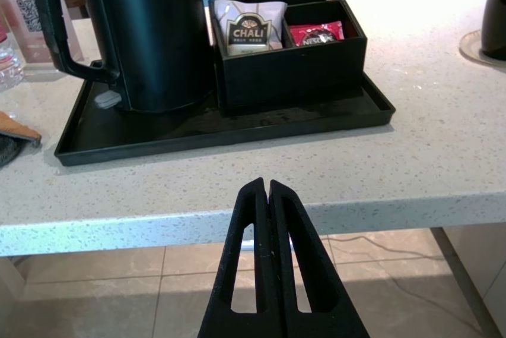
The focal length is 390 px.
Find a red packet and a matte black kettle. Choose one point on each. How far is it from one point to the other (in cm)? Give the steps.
Red packet: pixel (311, 34), depth ≈ 48.3 cm
Matte black kettle: pixel (150, 26), depth ≈ 41.0 cm
Difference in the image plane ≈ 18.7 cm
Depth difference = 48.3 - 41.0 = 7.3 cm
Total distance = √(difference in the image plane² + depth difference²) = √(18.7² + 7.3²) = 20.1 cm
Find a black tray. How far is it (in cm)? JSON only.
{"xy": [107, 135], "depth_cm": 44.7}
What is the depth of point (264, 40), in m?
0.457
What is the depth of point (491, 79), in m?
0.469
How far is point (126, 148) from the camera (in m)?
0.404
